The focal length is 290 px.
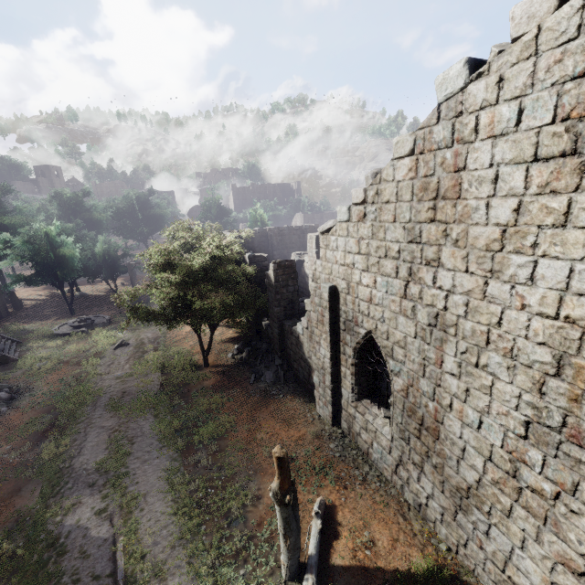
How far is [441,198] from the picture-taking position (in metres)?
6.00

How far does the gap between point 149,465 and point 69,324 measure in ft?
65.4

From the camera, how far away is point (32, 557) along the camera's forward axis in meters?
7.93

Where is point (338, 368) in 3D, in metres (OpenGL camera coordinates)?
(1.77, -2.92, -11.20)

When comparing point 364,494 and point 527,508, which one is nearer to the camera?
point 527,508

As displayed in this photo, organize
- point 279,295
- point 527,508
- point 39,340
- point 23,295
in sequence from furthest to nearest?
point 23,295 > point 39,340 > point 279,295 > point 527,508

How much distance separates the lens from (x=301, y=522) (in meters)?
8.29

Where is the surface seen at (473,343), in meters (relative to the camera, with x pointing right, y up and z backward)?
(3.67, -1.03, -5.94)

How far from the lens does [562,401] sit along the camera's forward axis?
467cm

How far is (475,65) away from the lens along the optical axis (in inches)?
199

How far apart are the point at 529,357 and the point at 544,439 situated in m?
1.42

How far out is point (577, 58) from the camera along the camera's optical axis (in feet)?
12.4

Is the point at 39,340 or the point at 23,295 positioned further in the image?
the point at 23,295

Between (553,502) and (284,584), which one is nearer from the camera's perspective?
(553,502)

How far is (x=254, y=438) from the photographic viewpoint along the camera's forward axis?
11.6 metres

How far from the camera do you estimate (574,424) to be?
15.0 feet

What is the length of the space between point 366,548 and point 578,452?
18.5ft

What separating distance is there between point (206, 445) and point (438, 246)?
10.8 meters

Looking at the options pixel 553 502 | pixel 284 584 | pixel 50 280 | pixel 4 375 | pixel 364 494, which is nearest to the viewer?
pixel 553 502

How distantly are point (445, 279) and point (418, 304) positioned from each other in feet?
3.43

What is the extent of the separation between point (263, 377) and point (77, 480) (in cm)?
837

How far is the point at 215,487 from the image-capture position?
378 inches

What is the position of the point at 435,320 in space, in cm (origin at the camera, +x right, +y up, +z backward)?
(328, -64, -671)
